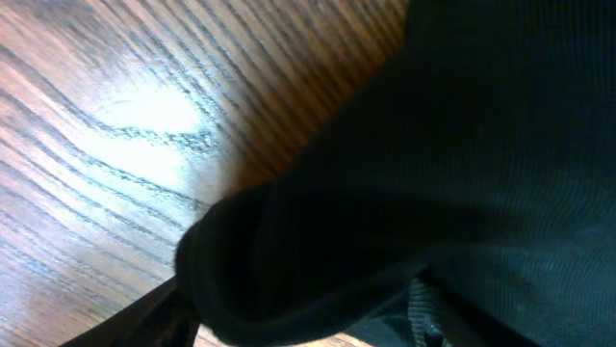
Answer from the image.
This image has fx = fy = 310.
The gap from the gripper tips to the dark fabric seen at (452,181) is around 2 inches.
